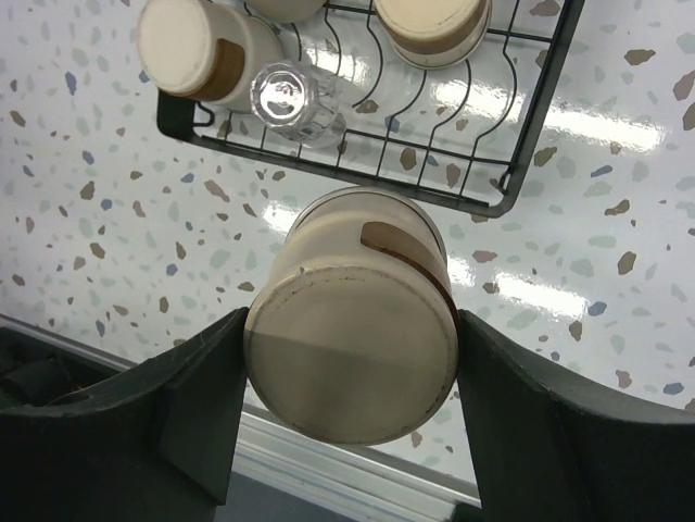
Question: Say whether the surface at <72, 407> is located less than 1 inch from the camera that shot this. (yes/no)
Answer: no

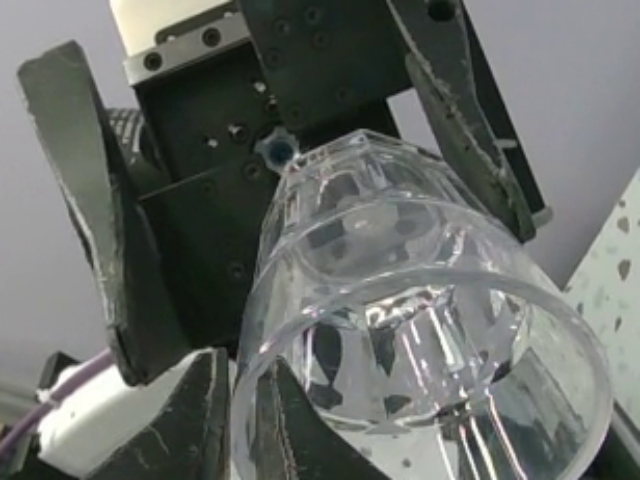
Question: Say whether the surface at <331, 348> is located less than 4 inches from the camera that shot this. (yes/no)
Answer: no

